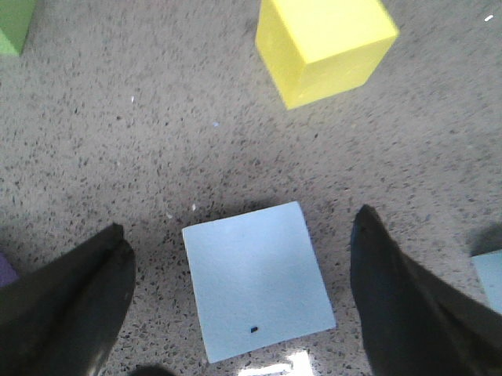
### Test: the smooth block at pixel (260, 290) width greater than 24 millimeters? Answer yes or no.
yes

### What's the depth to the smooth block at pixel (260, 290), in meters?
0.173

